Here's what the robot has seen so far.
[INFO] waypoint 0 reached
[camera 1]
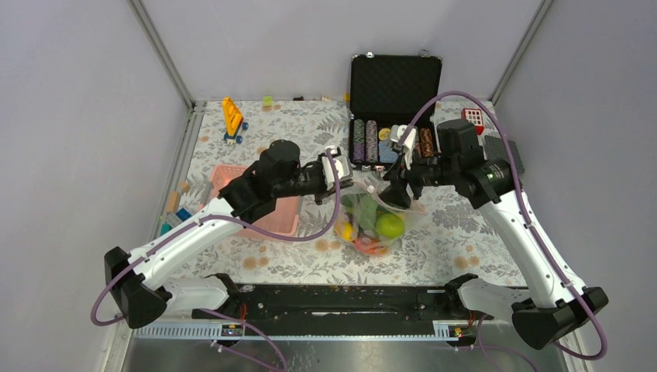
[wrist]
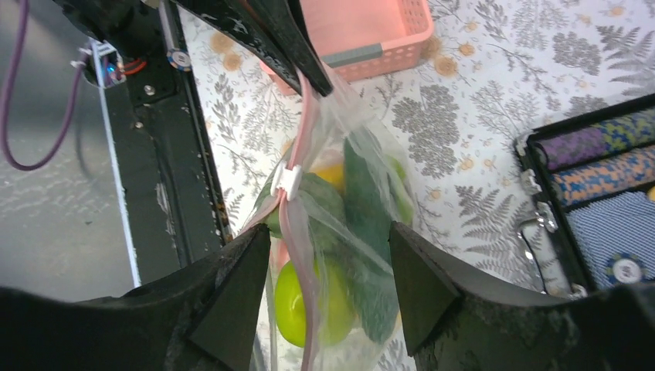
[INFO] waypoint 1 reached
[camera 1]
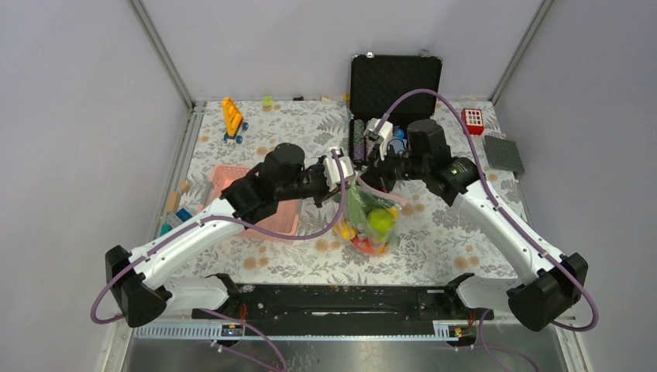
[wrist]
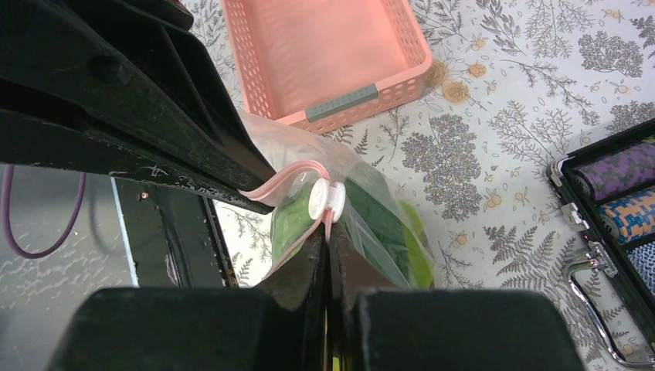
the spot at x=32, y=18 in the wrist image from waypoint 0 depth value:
21.7 in
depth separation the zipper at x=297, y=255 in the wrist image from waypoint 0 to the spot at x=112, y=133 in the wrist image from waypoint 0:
13.8 in
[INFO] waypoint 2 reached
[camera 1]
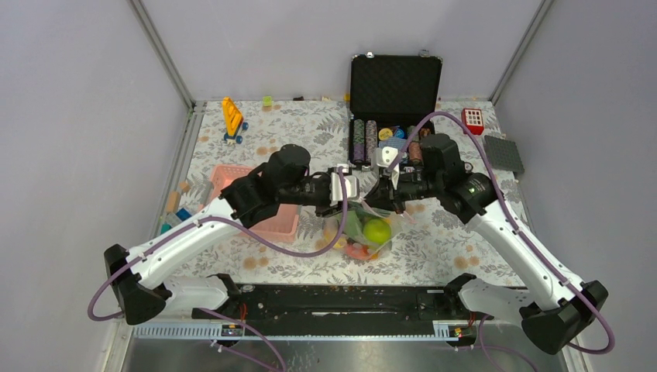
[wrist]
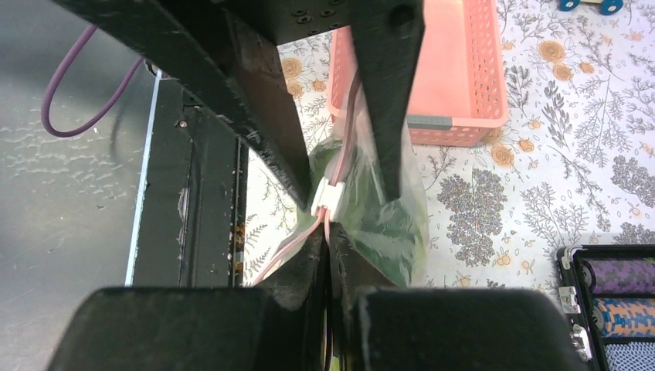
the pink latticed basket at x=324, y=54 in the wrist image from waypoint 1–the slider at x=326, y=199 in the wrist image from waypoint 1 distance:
15.6 in
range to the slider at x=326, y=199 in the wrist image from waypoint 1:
4.9 in
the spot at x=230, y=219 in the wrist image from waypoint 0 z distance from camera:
17.7 in
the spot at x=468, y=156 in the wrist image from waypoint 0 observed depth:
17.1 in
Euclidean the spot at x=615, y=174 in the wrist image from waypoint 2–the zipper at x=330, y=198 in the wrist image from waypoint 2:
19.6 in
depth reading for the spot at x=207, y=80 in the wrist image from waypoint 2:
4.0 in
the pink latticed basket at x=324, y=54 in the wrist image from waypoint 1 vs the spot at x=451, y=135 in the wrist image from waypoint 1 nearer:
the spot at x=451, y=135 in the wrist image from waypoint 1
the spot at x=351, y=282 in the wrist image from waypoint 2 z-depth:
3.2 in
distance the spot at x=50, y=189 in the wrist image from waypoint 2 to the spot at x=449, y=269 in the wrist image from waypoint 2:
21.1 in
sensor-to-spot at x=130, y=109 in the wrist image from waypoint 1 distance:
3.8 in
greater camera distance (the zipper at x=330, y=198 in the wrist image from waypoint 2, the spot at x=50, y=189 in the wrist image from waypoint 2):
the spot at x=50, y=189 in the wrist image from waypoint 2
